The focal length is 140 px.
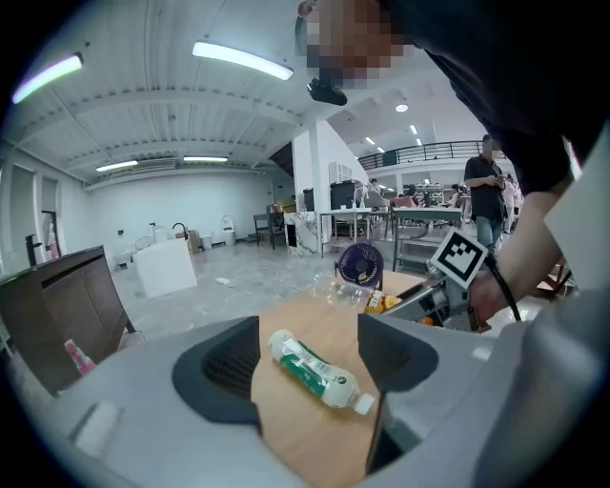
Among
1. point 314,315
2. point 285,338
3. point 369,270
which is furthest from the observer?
point 369,270

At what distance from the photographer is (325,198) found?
2592 mm

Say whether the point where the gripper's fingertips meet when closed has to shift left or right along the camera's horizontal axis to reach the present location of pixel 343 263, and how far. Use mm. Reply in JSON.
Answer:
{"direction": "right", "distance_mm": 116}

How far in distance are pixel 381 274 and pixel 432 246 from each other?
1.723 metres

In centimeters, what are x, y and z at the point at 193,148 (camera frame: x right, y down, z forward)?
(-277.5, -241.4, 256.4)

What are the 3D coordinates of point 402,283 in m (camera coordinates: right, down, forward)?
(0.399, 0.155, 0.529)

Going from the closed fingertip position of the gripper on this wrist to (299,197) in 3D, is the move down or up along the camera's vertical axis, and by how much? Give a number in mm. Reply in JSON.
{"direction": "up", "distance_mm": 1225}

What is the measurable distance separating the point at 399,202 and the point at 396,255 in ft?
9.119

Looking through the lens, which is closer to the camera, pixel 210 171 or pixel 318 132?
pixel 318 132

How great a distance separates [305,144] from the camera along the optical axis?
3.188 m

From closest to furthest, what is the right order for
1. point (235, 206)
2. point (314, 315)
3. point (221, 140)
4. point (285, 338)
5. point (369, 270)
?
1. point (285, 338)
2. point (314, 315)
3. point (369, 270)
4. point (221, 140)
5. point (235, 206)

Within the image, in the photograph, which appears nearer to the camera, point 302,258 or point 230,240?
point 302,258

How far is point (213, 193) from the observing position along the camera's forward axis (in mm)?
4258

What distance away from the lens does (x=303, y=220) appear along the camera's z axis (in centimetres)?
252.0

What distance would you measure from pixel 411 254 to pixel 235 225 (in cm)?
527.0

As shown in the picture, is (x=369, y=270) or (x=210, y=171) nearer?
(x=369, y=270)

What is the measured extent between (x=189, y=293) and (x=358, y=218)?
2465 millimetres

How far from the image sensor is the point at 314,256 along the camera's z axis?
2.573m

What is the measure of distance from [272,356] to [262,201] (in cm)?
589.7

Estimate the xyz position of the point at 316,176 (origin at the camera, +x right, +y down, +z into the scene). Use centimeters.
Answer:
(17.5, -128.5, 248.5)

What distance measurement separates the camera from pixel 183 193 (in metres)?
3.584

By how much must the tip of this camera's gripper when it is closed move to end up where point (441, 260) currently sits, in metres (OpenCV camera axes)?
(0.179, -0.034, 0.047)

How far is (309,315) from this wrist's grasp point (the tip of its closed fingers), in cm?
34.1

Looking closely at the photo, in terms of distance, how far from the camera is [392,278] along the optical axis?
0.581 metres

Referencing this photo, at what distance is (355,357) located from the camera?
0.834 ft

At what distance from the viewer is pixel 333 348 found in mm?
287

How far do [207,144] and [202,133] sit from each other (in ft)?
1.261
